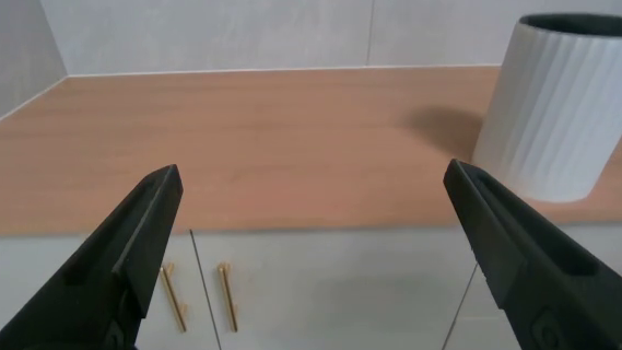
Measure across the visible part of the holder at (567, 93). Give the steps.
True span ≈ 23.0 cm
Endpoints: (533, 198), (593, 15)
Span in the image = sqrt((593 - 533)^2 + (198 - 15)^2) = 193 px
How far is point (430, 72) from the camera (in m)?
0.897
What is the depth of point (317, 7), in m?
0.847
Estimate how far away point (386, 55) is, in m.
0.916
